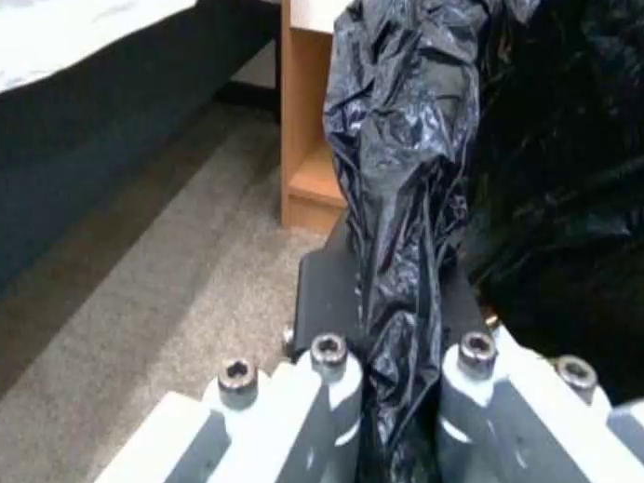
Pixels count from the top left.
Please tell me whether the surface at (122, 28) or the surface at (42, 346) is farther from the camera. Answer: The surface at (42, 346).
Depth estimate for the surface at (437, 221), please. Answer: Roughly 10.6 centimetres.
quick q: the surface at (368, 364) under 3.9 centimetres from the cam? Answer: No.
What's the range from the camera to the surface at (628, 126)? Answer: Roughly 16.5 centimetres.
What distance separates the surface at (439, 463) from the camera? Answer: Roughly 9.8 centimetres.
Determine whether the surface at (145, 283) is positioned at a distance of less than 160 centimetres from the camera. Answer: Yes.
